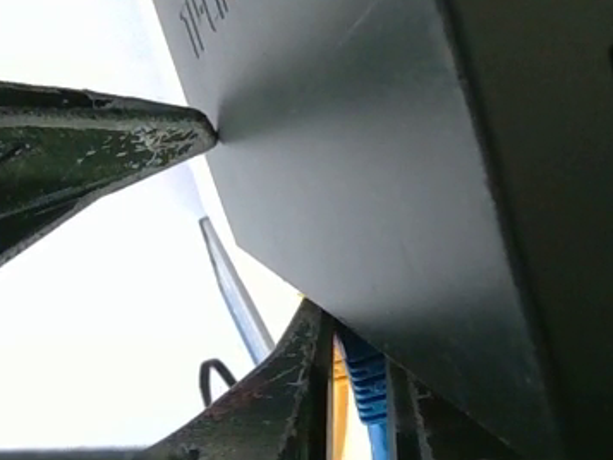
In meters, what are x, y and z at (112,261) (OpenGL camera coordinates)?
(-0.171, -0.028, -0.688)

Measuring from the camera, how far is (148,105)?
0.468ft

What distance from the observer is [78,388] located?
2.382ft

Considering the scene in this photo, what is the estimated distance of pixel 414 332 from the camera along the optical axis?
7.8cm

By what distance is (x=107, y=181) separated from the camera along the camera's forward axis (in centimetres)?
15.6

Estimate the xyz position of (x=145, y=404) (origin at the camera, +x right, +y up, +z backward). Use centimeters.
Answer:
(-15.6, -17.1, -75.6)

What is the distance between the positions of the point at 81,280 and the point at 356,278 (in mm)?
628

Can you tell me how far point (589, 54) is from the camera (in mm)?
44

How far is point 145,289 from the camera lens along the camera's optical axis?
0.709m

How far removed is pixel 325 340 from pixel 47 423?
68.1cm

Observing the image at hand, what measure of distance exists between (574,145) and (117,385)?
0.736 metres

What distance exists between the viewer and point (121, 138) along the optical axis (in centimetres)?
14.3

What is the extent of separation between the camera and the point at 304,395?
92 millimetres

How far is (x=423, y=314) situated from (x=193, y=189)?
627 millimetres

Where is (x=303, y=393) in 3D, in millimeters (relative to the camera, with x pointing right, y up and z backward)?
(0, -20, -93)

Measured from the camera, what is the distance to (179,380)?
0.759 m

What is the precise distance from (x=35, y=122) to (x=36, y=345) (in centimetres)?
60.8
